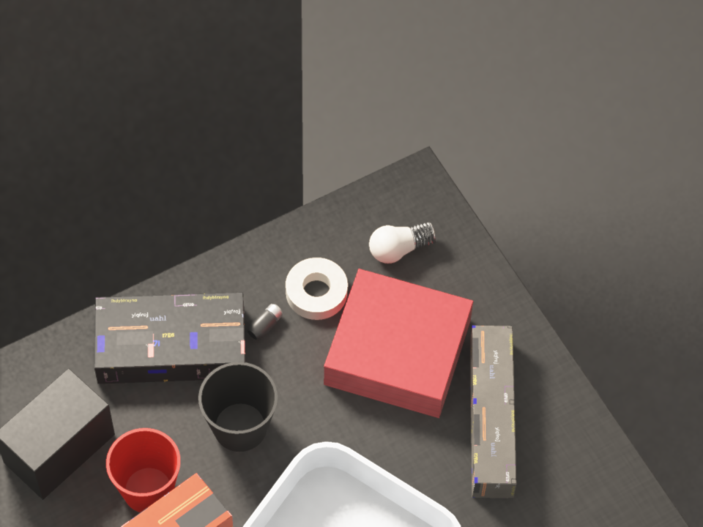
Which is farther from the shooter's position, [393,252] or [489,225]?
[489,225]

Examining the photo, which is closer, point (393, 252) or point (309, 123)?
point (393, 252)

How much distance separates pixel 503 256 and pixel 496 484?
30.3 centimetres

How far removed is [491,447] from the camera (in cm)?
217.8

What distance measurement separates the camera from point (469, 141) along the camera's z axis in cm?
332.8

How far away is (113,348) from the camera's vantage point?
87.73 inches

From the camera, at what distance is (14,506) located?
7.148 feet

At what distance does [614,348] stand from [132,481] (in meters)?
1.157

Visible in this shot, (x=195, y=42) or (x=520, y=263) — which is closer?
(x=195, y=42)

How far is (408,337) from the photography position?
2.233 meters

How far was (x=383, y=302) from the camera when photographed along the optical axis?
7.393 feet

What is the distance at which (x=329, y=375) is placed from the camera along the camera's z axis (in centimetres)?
223.1

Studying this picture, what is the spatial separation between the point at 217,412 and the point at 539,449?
0.355 meters

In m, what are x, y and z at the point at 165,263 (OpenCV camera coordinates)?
(-0.278, 0.001, 3.038)

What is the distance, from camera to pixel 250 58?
2.703 m

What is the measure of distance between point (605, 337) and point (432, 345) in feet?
3.207

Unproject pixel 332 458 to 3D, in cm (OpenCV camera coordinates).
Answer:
(-2.1, 21.0, 218.4)
